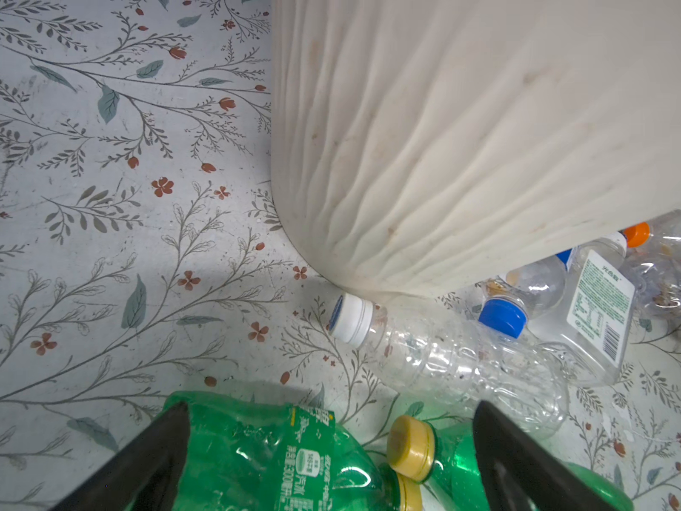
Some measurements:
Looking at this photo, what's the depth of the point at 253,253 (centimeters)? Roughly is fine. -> 23 centimeters
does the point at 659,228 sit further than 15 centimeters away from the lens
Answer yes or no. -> yes
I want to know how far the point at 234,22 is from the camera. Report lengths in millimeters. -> 322 millimeters
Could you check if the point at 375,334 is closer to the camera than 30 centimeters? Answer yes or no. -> yes
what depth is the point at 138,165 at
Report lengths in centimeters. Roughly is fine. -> 23 centimeters
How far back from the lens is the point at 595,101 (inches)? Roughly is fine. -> 3 inches
